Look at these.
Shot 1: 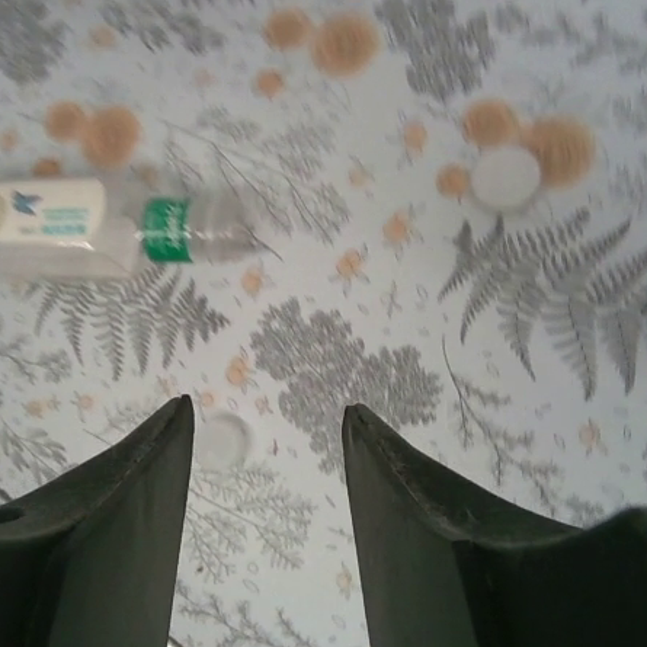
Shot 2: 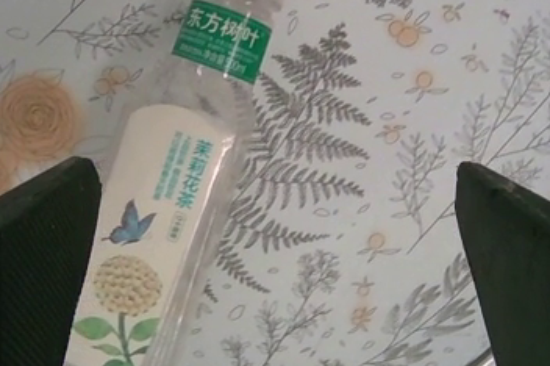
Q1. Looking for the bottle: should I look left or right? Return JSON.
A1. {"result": "left"}

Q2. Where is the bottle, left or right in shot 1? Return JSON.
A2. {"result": "left"}

